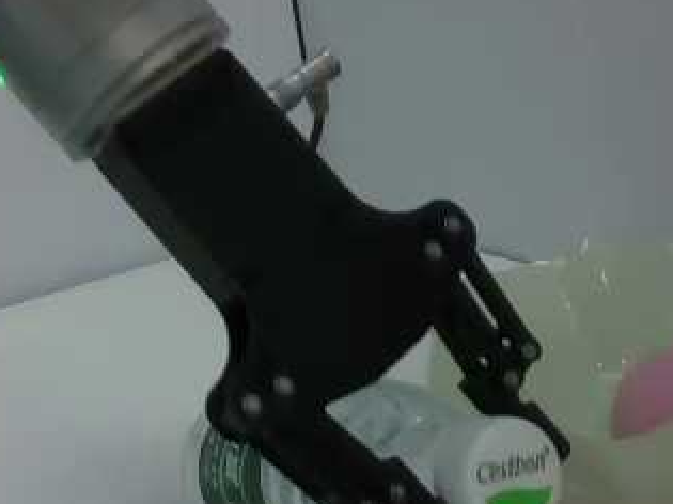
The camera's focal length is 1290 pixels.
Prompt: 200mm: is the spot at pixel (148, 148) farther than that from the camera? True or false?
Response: true

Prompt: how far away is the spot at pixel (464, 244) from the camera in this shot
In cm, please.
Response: 35.4cm

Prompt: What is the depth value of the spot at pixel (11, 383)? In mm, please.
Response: 710mm

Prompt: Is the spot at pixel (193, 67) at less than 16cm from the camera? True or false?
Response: false

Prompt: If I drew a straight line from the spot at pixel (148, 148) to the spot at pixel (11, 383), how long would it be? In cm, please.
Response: 42.3cm

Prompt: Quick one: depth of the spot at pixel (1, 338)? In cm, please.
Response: 79.4cm

